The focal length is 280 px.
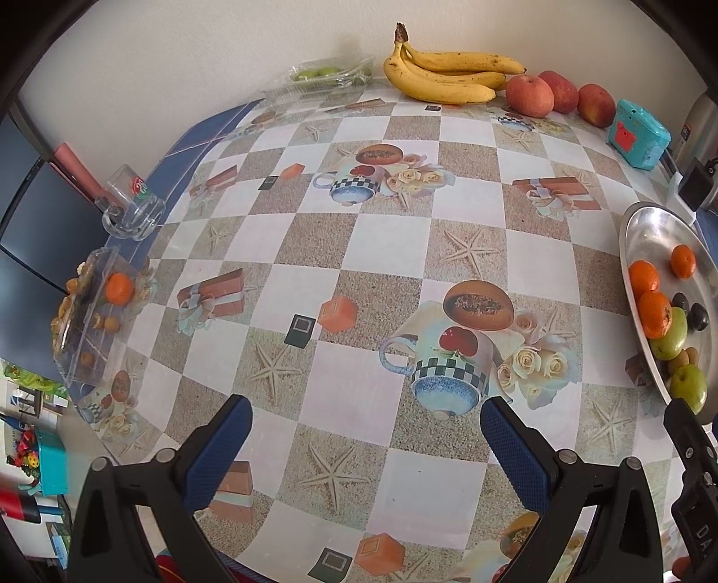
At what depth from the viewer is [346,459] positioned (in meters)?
0.165

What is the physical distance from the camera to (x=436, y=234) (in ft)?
0.707

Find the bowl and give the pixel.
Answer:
(646,224)

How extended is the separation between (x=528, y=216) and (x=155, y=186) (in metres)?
0.633

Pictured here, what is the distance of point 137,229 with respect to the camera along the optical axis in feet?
1.039

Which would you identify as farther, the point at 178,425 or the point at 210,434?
the point at 178,425

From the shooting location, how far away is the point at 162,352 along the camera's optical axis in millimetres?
232

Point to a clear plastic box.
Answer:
(85, 314)

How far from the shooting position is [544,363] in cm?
16.0

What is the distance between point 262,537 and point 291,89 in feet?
1.927

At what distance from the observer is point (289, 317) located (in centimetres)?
21.3

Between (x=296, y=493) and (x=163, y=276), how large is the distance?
0.290 m

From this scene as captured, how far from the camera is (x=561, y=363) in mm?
157

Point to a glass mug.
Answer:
[133, 209]

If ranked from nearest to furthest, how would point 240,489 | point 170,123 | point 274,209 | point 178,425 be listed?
point 240,489
point 178,425
point 274,209
point 170,123

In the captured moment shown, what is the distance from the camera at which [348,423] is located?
0.573ft

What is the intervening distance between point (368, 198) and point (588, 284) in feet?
0.704

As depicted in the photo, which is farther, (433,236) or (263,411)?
(433,236)

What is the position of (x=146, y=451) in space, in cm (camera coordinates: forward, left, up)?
(19.0, 22.2, -13.9)

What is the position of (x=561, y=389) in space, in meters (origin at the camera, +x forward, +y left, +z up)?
(0.151, -0.138, -0.051)
